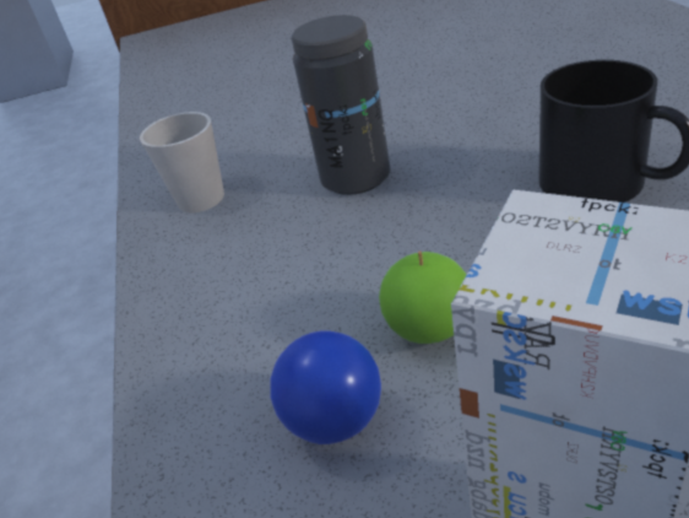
**Question:** Checking: how far is the box at x=585, y=374 from the cup at x=185, y=158?
**Answer:** Looks like 47 centimeters.

**Question:** Kindly provide the distance between the surface at x=374, y=377 and the jar at x=341, y=103.
**Answer:** approx 27 centimeters

**Question:** Which sits further from the lens, the ball at x=325, y=387 or the cup at x=185, y=158?
**Answer:** The farther one is the cup.

**Question:** What's the camera depth reading for the box at x=585, y=374?
**Answer:** Around 20 centimeters.

